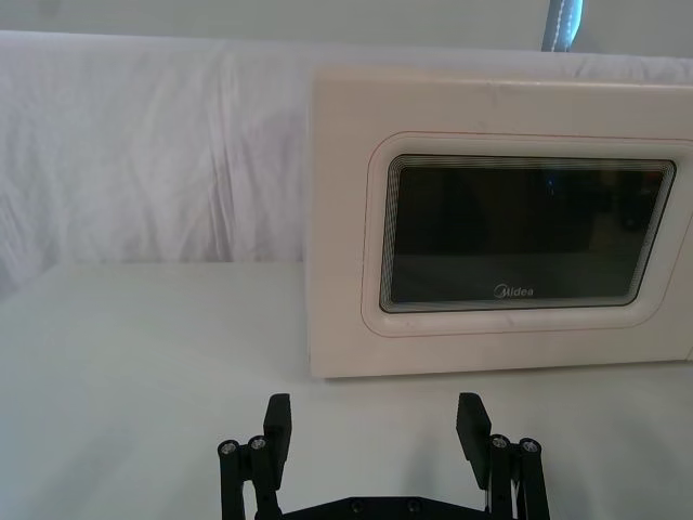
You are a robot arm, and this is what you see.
**Question:** Are the camera and the door located at (521, 233) separated by more than 700 mm?
**Answer:** No

**Question:** How far do you reckon the surface at (23, 456) is from the door located at (521, 233)?
**Answer:** approx 400 mm

**Question:** How far would I have to move to get from the surface at (583, 236) to the surface at (534, 232) in a straight line?
**Answer:** Approximately 44 mm.

**Question:** How much farther than the surface at (296, 397) is the surface at (152, 133) from the camera?
**Answer:** 255 mm, approximately.

